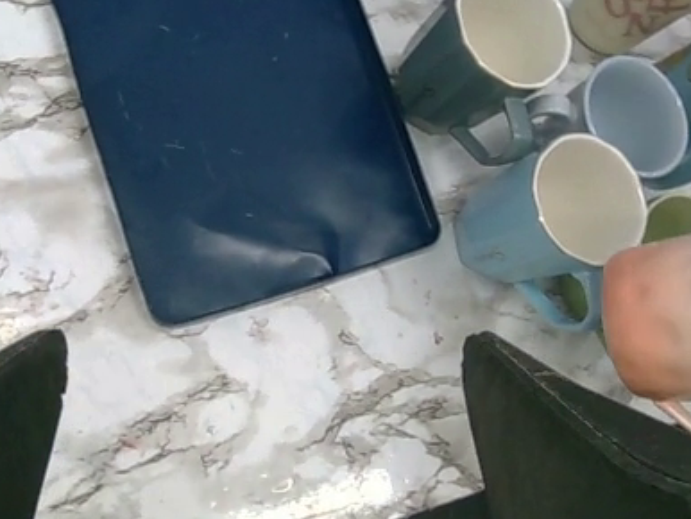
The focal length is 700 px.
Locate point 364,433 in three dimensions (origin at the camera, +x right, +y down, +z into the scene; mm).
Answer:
(12, 116, 466)

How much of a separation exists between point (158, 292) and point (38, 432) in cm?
30.5

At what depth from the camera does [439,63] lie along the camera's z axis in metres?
0.447

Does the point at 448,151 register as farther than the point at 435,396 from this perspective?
Yes

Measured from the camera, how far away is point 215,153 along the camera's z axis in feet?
1.516

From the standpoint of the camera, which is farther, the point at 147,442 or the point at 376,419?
the point at 376,419

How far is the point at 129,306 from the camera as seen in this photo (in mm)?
423

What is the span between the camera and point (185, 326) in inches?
17.07

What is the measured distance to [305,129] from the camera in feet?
1.610

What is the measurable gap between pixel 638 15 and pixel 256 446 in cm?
43.3

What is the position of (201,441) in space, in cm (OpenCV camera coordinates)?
(-8.9, 11.2, 42.5)

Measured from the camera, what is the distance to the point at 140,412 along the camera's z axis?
414 mm

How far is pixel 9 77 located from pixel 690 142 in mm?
473

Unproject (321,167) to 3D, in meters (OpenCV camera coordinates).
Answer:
(-0.018, -0.064, 0.489)

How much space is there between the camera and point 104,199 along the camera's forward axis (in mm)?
430

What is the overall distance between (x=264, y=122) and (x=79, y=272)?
0.527 feet

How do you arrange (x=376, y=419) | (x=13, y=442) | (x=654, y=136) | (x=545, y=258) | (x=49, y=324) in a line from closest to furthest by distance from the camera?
(x=13, y=442)
(x=49, y=324)
(x=545, y=258)
(x=376, y=419)
(x=654, y=136)

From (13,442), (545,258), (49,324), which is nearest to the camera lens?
(13,442)

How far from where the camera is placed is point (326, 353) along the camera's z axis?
1.533 feet

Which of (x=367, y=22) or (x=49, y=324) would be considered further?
(x=367, y=22)

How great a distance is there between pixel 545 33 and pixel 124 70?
273mm

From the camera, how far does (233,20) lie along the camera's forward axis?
488 mm

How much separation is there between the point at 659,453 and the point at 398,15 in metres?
0.505
